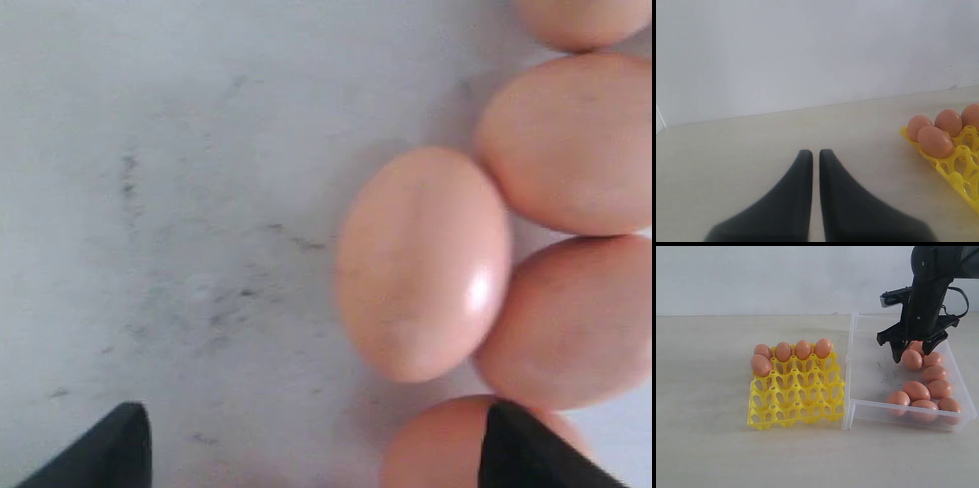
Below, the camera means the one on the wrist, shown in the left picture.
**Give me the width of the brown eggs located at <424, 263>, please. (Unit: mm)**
around 40 millimetres

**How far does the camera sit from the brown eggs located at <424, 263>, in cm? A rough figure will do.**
around 13 centimetres

